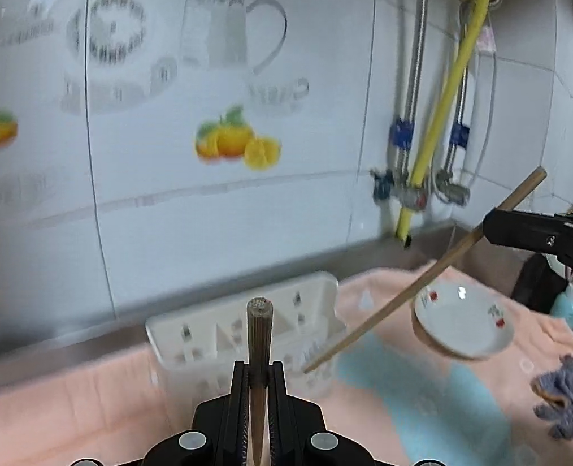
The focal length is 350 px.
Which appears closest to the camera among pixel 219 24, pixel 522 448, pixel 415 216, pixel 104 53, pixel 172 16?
pixel 104 53

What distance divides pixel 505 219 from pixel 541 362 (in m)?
0.460

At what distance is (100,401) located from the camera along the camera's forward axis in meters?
0.284

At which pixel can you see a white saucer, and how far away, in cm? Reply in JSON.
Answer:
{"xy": [465, 324], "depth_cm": 52.1}

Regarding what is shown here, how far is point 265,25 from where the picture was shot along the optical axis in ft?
1.006

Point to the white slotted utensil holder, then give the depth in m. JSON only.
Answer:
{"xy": [312, 308], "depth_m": 0.376}

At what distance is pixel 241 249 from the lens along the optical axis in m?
0.396

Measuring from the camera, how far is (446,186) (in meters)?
0.536

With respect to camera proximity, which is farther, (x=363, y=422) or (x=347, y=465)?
(x=363, y=422)

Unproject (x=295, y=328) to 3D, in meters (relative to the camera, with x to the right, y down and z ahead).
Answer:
(0.010, 0.104, 0.371)

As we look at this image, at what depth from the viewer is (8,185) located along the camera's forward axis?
0.716 ft

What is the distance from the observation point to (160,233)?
0.327 metres

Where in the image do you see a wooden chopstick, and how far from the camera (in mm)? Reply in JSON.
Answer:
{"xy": [259, 332], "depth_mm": 106}

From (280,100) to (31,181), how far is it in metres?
0.252

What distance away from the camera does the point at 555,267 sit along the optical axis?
0.545 meters

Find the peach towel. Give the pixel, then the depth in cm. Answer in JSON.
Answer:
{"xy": [56, 416], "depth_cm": 25.6}

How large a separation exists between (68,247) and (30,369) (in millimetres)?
128

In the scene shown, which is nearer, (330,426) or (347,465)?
(347,465)

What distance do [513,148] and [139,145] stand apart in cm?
61.8

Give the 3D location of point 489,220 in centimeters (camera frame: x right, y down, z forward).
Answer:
(10.8, -1.0, 16.3)

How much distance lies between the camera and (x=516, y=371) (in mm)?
426
